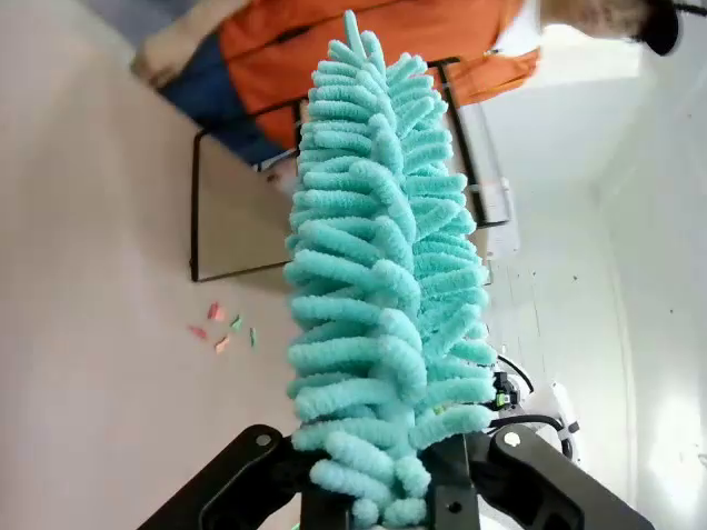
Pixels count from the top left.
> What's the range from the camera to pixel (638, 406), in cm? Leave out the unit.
297.8
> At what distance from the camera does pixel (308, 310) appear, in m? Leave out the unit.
0.100
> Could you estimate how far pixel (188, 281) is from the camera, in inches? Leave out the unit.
18.9
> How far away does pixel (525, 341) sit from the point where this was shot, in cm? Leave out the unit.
350.9
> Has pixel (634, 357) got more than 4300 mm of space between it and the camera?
no
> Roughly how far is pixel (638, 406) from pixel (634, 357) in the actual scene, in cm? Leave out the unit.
48.8
